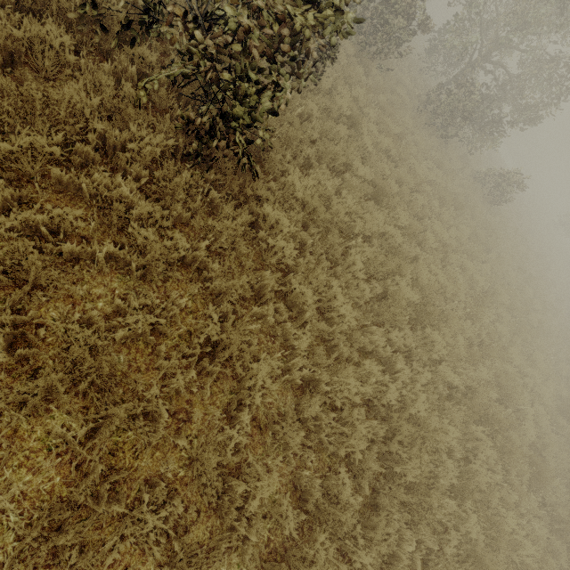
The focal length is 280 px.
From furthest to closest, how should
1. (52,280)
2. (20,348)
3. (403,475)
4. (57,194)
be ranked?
(403,475) > (57,194) > (52,280) > (20,348)

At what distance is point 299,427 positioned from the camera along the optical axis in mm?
3998

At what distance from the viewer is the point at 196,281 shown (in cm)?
369

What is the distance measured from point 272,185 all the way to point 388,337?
13.3 ft

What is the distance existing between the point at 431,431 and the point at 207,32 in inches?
282

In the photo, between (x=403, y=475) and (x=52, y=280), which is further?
(x=403, y=475)

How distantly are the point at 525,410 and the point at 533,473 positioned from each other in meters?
1.84

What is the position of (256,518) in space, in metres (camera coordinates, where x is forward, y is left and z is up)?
(3.27, 0.32, -2.68)

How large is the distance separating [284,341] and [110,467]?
8.28 ft

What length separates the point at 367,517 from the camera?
4.21m

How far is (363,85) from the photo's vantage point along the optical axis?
10719mm

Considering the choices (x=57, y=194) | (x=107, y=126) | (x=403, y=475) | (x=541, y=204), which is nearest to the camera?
(x=57, y=194)

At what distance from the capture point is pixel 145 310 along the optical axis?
10.2 ft

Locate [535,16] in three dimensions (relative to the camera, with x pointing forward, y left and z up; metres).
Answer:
(11.70, -10.29, 11.02)

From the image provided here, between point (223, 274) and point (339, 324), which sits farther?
point (339, 324)

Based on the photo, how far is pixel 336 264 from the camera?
238 inches

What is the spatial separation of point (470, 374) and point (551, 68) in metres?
16.3

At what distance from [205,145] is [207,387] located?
367 cm

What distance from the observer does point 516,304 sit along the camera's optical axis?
1192 centimetres

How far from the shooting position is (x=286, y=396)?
164 inches

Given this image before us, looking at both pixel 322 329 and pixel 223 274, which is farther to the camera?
pixel 322 329

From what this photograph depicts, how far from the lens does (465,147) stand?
20797 mm

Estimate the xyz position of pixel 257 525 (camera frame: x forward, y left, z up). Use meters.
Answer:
(3.13, 0.30, -2.65)
